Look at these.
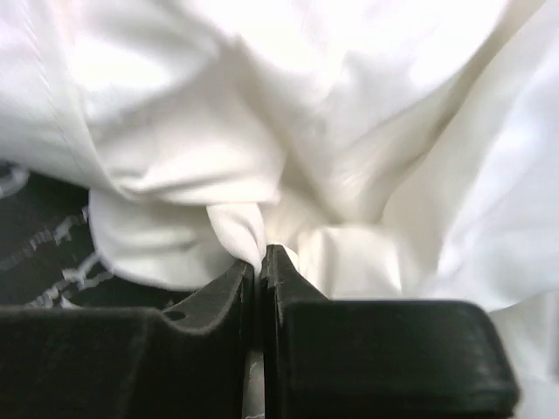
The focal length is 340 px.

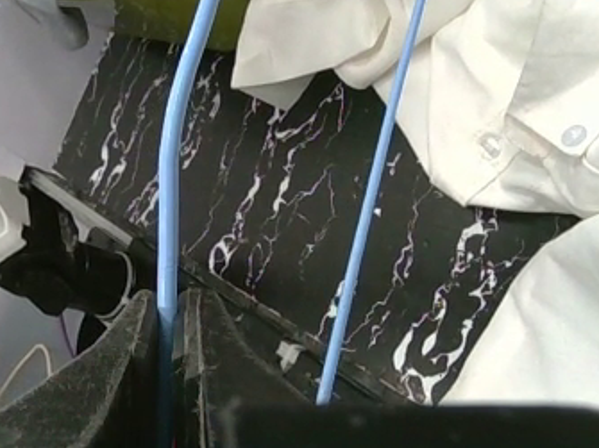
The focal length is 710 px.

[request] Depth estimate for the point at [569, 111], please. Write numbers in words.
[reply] thirty-four centimetres
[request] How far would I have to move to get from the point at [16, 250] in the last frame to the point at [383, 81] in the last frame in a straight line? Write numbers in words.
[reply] thirty centimetres
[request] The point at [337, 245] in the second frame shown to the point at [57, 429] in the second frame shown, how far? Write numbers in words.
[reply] forty-three centimetres
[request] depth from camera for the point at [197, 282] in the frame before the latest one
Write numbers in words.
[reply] seventeen centimetres
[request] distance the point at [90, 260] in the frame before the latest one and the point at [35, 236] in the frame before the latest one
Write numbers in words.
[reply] four centimetres
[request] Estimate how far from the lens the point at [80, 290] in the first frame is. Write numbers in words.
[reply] twenty-one centimetres
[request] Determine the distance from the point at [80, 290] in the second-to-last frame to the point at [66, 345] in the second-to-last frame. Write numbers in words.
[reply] twenty-one centimetres
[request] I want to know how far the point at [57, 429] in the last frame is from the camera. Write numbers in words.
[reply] seven centimetres
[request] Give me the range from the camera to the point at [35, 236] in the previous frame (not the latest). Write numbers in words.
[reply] twenty-two centimetres
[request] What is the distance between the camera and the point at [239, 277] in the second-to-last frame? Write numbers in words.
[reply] ten centimetres
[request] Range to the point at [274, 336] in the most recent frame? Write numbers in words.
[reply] fifty-two centimetres
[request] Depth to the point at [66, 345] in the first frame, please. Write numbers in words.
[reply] three centimetres
